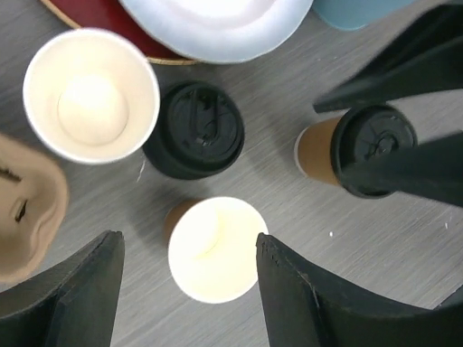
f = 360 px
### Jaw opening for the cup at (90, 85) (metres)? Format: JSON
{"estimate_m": 0.087}

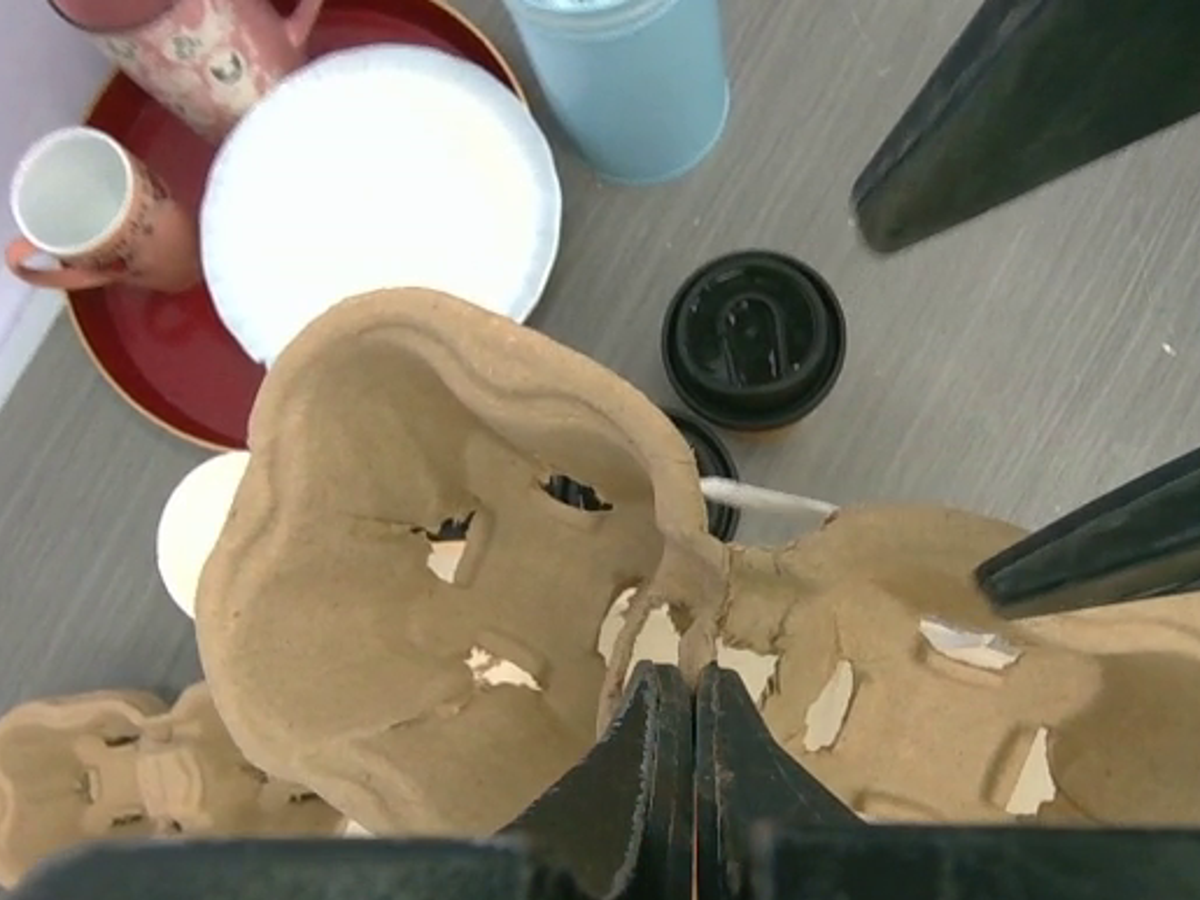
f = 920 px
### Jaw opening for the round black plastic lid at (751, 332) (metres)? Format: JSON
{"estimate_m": 0.086}

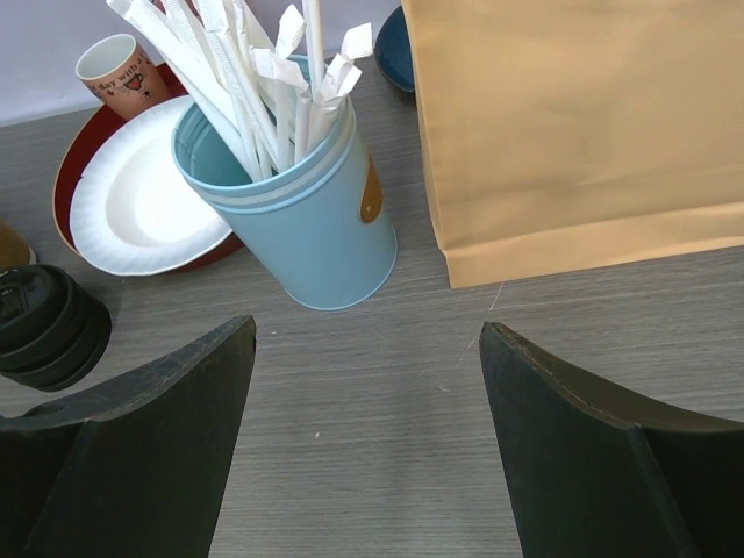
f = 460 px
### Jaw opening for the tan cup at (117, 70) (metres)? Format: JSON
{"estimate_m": 0.063}

